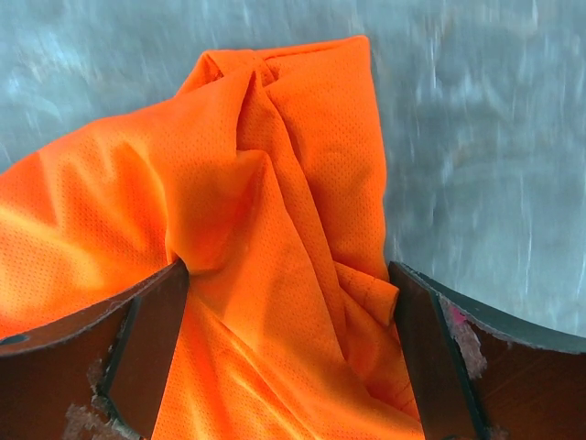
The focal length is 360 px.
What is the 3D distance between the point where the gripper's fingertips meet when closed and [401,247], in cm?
4.9

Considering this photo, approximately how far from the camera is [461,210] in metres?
0.145

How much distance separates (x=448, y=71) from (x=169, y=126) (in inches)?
4.03

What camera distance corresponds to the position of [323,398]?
0.129 m

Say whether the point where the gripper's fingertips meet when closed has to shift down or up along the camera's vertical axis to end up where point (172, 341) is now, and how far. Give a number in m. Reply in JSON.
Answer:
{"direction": "down", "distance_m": 0.023}

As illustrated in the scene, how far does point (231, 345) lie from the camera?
141 mm

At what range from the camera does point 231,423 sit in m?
0.148

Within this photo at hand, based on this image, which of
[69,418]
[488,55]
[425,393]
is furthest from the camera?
[488,55]

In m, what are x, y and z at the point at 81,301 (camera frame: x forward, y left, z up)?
(0.140, 0.083, -0.032)

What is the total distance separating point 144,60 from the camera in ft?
0.451

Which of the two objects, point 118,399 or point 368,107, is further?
point 368,107

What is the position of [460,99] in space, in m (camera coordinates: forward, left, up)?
(0.134, -0.064, 0.046)

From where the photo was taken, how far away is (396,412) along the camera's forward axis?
13.6cm

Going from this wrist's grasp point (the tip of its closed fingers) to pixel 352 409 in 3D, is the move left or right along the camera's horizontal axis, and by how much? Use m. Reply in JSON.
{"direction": "right", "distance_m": 0.025}

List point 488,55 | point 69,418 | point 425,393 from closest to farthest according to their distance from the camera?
point 69,418
point 425,393
point 488,55

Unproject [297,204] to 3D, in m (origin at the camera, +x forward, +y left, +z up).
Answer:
(0.126, -0.002, 0.006)

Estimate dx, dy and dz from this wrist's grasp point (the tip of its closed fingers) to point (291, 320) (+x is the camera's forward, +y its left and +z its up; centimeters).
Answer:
(-2.4, -0.2, -1.4)

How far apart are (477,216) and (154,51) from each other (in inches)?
5.65

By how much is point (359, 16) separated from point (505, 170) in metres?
0.081

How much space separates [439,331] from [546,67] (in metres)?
0.106

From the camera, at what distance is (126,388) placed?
0.094 m

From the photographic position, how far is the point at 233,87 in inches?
4.73

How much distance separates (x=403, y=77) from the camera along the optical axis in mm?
134

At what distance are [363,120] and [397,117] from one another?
2.2cm

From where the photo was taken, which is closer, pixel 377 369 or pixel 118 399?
pixel 118 399

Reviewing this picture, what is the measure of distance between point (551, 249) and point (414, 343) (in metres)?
0.078
